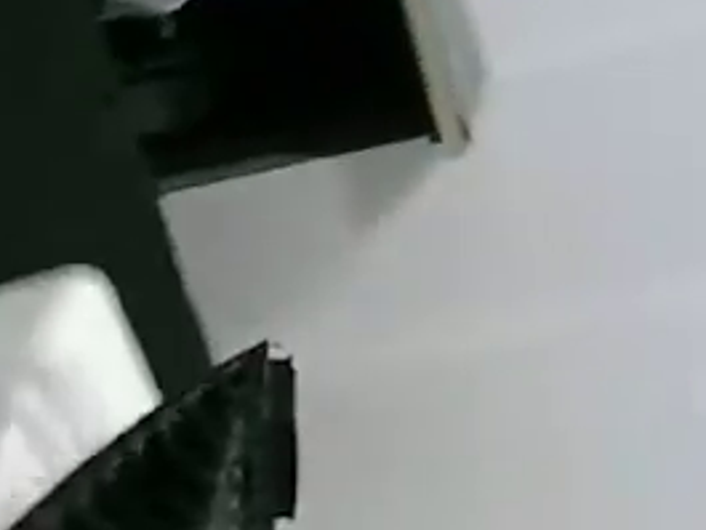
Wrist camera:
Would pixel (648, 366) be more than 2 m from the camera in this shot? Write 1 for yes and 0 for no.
0
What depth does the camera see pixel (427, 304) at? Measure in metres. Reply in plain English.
Looks like 1.011 m.
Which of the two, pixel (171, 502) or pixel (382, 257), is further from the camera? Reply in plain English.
Pixel (382, 257) sits farther back.
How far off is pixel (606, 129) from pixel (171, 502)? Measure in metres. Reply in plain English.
Estimated: 1.033 m.
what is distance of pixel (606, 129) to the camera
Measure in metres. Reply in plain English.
It's 1.098 m away.
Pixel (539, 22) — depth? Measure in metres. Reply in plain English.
Approximately 1.146 m.
